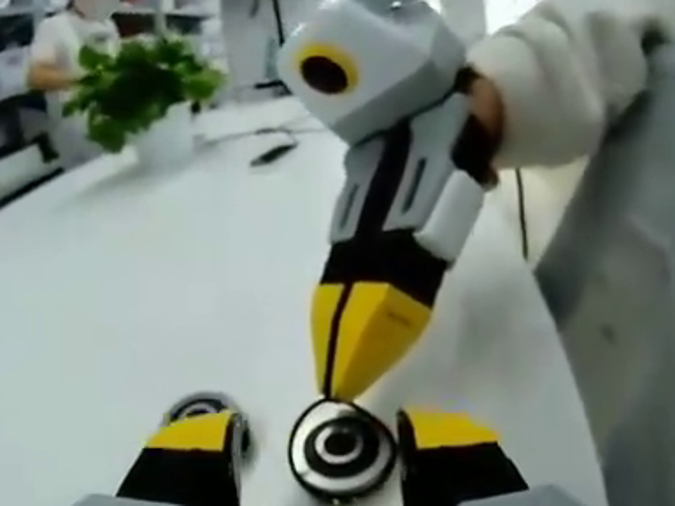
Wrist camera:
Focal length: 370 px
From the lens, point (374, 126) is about 0.175m away.
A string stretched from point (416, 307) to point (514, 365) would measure 0.097m.
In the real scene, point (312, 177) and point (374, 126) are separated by 0.339m, point to point.
